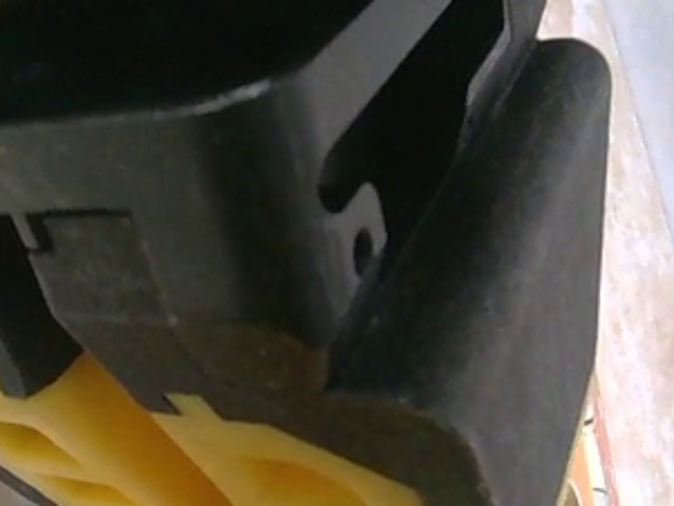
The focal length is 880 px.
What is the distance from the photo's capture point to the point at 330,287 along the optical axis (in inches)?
1.95

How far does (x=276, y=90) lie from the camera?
0.042 metres

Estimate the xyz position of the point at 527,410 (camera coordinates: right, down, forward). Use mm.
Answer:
(14, 12, 67)

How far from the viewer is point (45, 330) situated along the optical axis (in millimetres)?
71

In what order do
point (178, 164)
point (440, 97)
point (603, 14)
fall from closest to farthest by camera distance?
point (178, 164), point (440, 97), point (603, 14)

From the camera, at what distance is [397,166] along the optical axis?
69 mm

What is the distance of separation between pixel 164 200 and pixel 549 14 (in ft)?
1.462

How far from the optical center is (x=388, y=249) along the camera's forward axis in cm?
6.3

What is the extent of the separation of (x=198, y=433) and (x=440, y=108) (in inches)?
1.20

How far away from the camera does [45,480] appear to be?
9.0cm

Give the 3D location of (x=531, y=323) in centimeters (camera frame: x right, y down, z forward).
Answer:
(1.4, 0.5, 6.7)

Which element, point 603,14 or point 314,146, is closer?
point 314,146

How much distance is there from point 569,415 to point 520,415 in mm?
19

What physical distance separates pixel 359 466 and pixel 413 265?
1.5 cm

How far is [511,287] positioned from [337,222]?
2.0 cm

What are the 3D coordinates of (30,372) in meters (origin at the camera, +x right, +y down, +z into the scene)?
(-0.025, 0.010, 0.069)

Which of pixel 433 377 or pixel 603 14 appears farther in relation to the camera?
pixel 603 14

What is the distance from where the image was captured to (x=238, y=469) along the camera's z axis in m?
0.069

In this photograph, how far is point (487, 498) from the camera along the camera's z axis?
0.061 metres

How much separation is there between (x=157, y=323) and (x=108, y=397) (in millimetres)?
29

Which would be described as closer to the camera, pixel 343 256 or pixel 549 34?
pixel 343 256

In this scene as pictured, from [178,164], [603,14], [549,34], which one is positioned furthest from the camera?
[603,14]

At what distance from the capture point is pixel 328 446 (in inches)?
2.39
